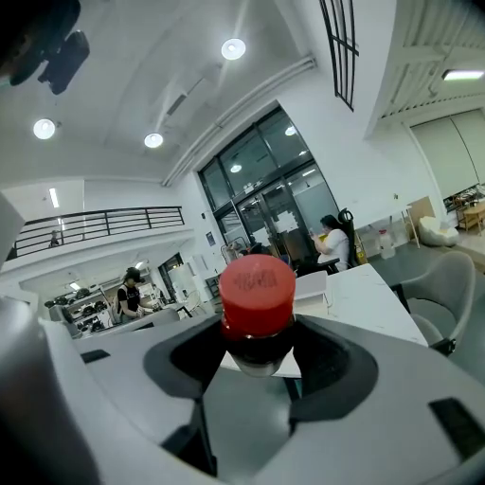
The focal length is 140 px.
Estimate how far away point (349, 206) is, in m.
2.740
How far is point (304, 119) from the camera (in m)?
2.667
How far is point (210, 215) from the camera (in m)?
4.517
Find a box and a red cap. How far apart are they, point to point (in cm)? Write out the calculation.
Box: at (315, 286), depth ≈ 64.6 cm
Red cap: at (257, 296), depth ≈ 9.8 cm
Difference in the image plane ≈ 30.1 cm
Depth difference = 64.6 - 9.8 = 54.8 cm
Total distance = √(difference in the image plane² + depth difference²) = √(30.1² + 54.8²) = 62.5 cm
